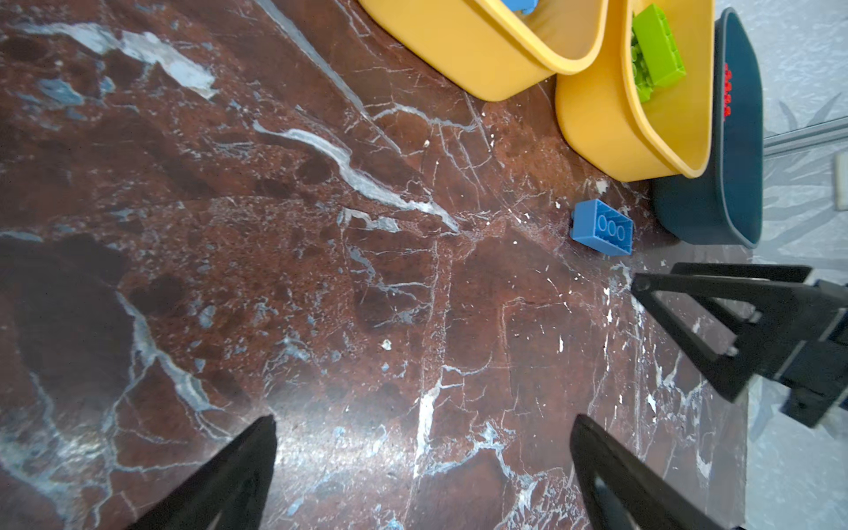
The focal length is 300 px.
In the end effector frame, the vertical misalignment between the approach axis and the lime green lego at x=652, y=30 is 5.7 inches up.
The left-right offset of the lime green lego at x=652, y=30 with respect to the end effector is 8.6 inches to the right.
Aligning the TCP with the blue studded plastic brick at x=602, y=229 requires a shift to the right.
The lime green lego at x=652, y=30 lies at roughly 10.9 inches from the camera.
